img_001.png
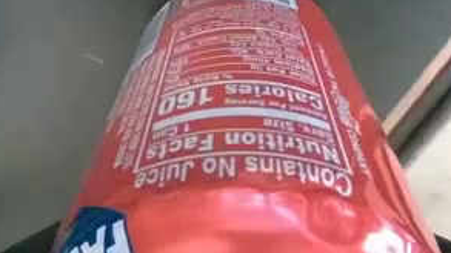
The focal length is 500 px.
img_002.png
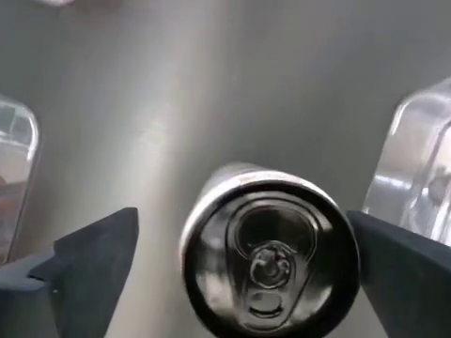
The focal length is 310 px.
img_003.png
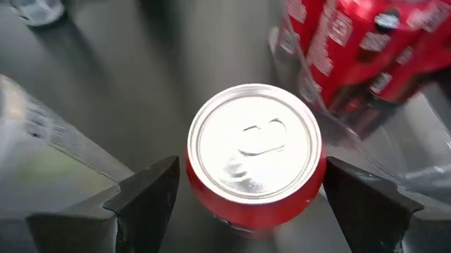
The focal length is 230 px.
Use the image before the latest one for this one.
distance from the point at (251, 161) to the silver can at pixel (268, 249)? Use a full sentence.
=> The straight-line distance between the point at (251, 161) and the silver can at pixel (268, 249) is 15.9 centimeters.
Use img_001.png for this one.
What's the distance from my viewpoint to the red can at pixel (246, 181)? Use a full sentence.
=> The red can at pixel (246, 181) is at a depth of 6.5 centimeters.
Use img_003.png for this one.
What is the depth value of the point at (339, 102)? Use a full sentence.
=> The point at (339, 102) is at a depth of 21.4 centimeters.
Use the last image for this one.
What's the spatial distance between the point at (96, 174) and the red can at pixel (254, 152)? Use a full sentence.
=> The Euclidean distance from the point at (96, 174) to the red can at pixel (254, 152) measures 7.8 centimeters.
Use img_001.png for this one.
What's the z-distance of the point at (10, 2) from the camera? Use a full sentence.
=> The depth of the point at (10, 2) is 19.4 centimeters.
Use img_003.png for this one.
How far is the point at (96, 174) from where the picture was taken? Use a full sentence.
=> The estimated depth of the point at (96, 174) from the camera is 11.0 centimeters.
